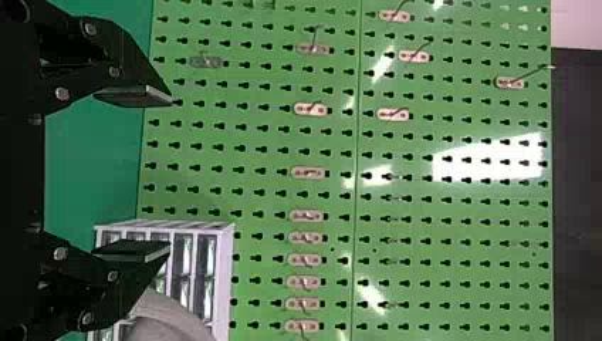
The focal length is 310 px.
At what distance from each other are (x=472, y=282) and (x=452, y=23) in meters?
0.64

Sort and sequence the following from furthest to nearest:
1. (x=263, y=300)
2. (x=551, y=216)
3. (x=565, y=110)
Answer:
(x=565, y=110) > (x=551, y=216) > (x=263, y=300)

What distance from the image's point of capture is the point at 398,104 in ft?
2.42

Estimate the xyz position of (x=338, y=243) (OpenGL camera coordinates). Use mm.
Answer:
(88, -164, -707)

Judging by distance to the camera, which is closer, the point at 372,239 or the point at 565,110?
the point at 372,239

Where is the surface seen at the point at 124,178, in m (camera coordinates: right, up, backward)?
(-0.364, -0.012, -0.629)

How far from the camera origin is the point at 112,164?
0.59 metres

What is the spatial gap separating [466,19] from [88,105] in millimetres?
859

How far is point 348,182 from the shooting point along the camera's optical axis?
0.72 meters

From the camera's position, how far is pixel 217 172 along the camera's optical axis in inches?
27.50

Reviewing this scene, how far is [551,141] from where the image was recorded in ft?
2.67

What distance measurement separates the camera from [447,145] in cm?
73.9

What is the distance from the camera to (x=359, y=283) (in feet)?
2.40

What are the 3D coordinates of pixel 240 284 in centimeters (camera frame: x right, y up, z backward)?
(-13.5, -25.2, -68.7)

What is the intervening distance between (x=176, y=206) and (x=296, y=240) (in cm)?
28.1

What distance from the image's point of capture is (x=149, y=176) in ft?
2.26

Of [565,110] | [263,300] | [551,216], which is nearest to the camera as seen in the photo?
[263,300]

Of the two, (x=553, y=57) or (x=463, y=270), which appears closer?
(x=463, y=270)

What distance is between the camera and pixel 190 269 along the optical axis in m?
0.53

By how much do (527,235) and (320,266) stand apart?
1.681 ft

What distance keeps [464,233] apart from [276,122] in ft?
1.71

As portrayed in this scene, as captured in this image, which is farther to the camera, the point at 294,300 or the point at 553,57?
the point at 553,57

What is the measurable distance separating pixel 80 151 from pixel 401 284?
71.3 cm
